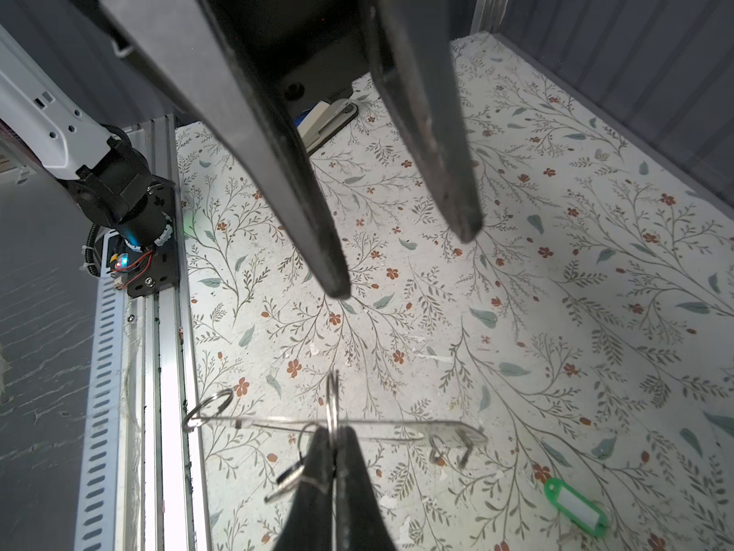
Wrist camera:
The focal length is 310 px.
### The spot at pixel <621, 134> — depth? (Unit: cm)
53.4 cm.

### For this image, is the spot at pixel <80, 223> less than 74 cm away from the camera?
Yes.

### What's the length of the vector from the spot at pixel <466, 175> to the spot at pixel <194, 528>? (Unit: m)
0.386 m.

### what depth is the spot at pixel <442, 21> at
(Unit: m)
0.061 m.

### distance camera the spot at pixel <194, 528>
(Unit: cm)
29.1 cm.

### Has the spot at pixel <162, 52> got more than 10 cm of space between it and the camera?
No.

